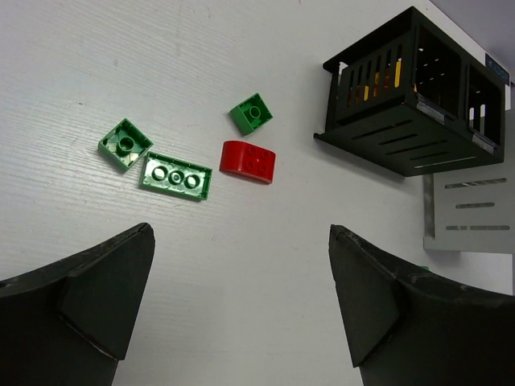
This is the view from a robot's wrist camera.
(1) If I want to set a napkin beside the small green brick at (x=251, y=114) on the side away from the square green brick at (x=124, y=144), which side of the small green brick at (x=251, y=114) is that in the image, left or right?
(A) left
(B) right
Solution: (B)
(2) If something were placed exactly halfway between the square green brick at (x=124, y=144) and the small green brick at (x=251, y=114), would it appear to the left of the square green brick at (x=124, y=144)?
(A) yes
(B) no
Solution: (B)
